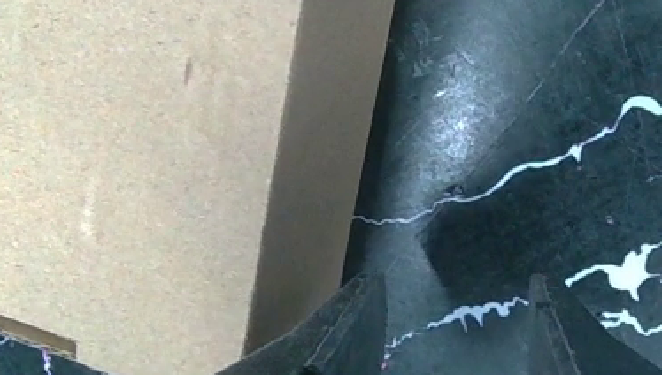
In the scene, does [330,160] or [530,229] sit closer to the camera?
[330,160]

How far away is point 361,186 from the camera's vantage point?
17.5cm

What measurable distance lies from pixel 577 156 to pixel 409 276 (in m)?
0.05

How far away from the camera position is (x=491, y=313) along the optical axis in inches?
6.71

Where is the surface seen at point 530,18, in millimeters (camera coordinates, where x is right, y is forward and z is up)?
(40, 150, 34)

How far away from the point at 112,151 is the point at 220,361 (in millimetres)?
39

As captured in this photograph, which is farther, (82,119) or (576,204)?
(576,204)

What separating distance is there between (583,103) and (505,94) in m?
0.02

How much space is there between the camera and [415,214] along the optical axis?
0.17 m

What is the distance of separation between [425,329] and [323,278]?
0.116ft

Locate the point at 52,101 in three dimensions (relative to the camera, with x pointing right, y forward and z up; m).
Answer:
(-0.043, 0.133, 0.014)

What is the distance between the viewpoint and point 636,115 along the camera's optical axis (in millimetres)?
147

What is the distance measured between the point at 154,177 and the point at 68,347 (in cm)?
3.9

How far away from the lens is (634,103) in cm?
14.7

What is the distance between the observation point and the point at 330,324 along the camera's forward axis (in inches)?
4.52

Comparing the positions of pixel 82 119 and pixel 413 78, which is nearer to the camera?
pixel 82 119

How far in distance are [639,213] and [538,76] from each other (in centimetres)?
3.6

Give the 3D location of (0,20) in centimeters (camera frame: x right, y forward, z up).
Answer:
(-5.0, 13.3, 2.6)

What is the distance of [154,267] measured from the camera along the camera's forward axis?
0.441 ft

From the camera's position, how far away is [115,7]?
0.12 metres

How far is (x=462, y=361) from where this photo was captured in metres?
0.18
